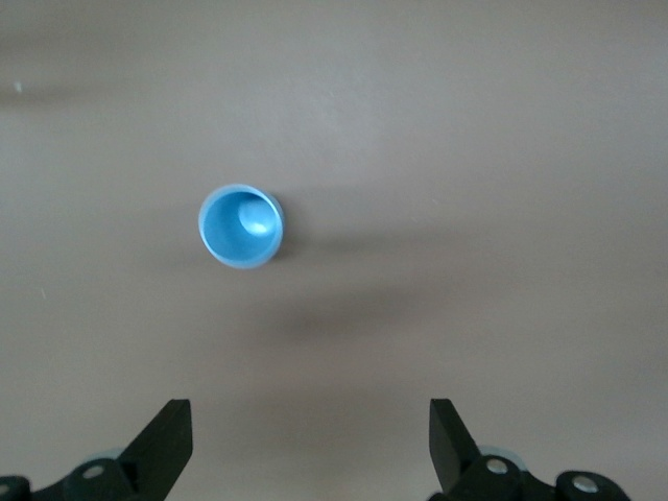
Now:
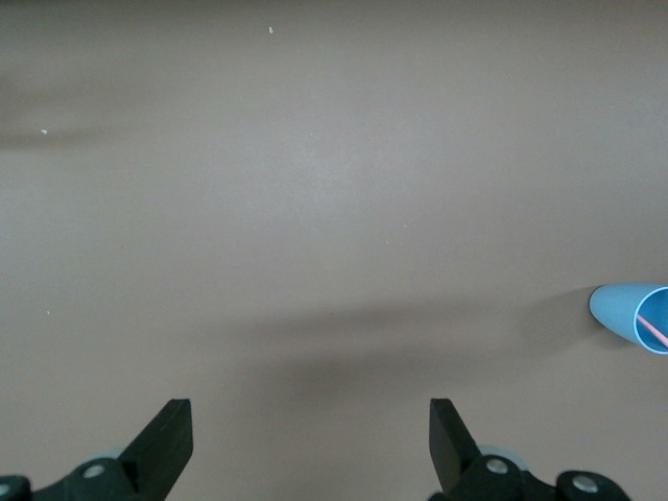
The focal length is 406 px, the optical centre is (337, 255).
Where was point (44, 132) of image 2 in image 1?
[18, 88]
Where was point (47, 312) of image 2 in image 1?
[43, 297]
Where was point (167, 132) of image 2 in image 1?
[165, 94]
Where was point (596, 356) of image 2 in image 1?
[627, 341]
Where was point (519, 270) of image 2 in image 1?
[555, 253]
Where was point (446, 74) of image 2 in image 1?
[491, 28]
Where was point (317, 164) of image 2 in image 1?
[339, 134]
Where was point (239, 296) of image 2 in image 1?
[253, 280]
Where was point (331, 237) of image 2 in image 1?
[353, 216]
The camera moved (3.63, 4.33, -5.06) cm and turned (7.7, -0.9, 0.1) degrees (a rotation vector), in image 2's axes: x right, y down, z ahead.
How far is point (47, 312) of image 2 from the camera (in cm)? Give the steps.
Same point in image 1: (43, 297)
Lens distortion: small
With the camera's turn undone = (43, 297) rotated by (-7.7, 0.9, -0.1) degrees = (46, 353)
Shift in y = 353 - 312 = 41 px
Pixels from centre = 353 - 255 = 98 px
Depth = (focal length * move down - pixels from centre * move ahead) / shift = (406 * 4.33 - 98 * (-5.06)) / 41 = (1757.98 - (-495.88)) / 41 = 2253.86 / 41 = 55.0 cm
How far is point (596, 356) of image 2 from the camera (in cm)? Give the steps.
Same point in image 1: (627, 341)
Lens distortion: small
With the camera's turn undone = (627, 341) rotated by (-7.7, 0.9, -0.1) degrees = (649, 401)
Shift in x = 649 - 596 = 53 px
Pixels from centre = 649 - 337 = 312 px
Depth = (focal length * move right - pixels from centre * move ahead) / shift = (406 * 3.63 - 312 * (-5.06)) / 53 = (1473.78 - (-1578.72)) / 53 = 3052.5 / 53 = 57.6 cm
